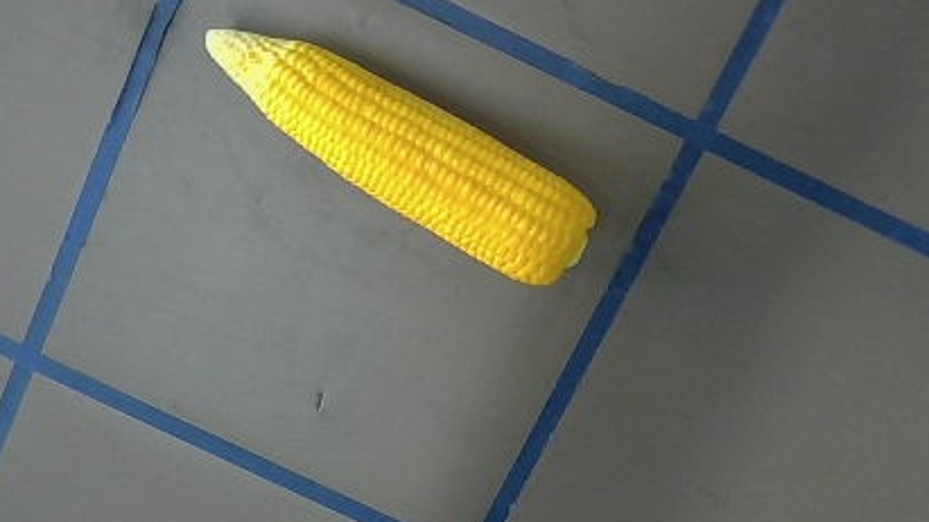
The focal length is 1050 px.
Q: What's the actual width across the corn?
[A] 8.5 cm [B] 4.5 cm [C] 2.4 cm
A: [B] 4.5 cm
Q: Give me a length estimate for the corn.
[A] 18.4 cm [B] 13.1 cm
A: [A] 18.4 cm
